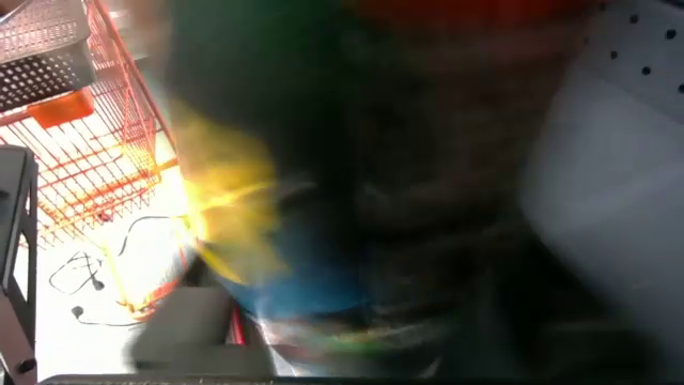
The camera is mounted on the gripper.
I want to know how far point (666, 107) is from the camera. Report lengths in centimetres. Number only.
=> 23.1
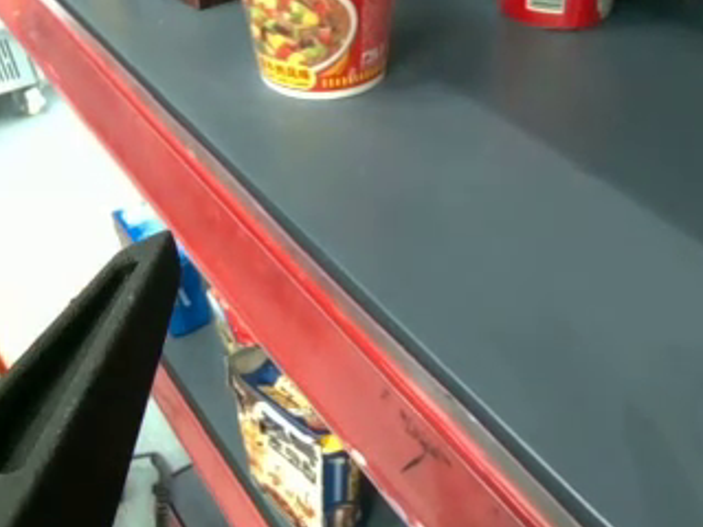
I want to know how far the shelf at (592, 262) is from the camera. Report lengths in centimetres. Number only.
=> 28.7
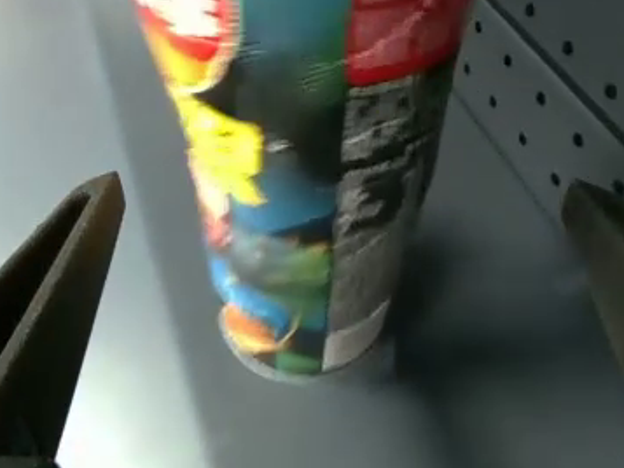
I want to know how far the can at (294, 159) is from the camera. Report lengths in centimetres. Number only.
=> 11.0
